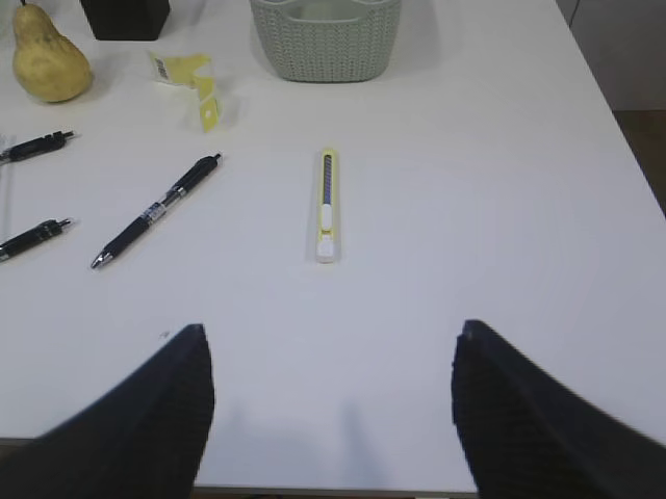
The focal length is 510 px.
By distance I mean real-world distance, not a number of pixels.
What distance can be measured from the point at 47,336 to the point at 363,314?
8.89 inches

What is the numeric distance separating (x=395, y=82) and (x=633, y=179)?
0.243 meters

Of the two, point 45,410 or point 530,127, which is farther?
point 530,127

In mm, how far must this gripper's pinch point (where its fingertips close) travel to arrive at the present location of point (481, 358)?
37

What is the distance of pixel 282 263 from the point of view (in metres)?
0.399

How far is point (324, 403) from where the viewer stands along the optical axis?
33.1 centimetres

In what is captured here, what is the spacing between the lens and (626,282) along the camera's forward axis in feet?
1.249

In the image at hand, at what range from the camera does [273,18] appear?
484 mm

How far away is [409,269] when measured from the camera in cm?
39.3

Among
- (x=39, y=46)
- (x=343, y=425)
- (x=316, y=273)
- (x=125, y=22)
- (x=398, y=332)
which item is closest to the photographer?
(x=343, y=425)

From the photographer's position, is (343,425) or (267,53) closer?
(343,425)

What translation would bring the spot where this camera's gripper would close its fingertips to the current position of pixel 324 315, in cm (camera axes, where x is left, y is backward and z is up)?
(0.6, -24.9, -3.7)

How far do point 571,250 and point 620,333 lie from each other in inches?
2.84

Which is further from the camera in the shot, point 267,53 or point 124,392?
point 267,53

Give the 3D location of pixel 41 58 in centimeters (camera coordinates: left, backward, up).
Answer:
(27.8, -48.9, 16.3)

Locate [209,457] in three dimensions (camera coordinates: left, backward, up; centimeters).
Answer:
(7.6, -31.3, -13.9)

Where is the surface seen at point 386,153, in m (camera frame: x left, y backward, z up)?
(-0.049, -0.474, 0.071)

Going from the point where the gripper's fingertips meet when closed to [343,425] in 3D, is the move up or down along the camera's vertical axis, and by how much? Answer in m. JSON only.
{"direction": "down", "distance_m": 0.098}

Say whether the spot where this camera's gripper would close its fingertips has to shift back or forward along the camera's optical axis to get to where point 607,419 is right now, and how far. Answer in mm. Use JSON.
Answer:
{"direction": "back", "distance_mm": 43}

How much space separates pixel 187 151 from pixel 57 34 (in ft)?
0.582

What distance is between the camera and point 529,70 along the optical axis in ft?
1.799

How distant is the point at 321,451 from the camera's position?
1.028ft

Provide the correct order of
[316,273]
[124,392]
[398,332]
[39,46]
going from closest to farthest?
1. [124,392]
2. [398,332]
3. [316,273]
4. [39,46]

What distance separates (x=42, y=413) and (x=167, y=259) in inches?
5.20

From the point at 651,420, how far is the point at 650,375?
0.100 ft

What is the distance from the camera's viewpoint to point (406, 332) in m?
0.361

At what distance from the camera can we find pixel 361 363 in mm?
347
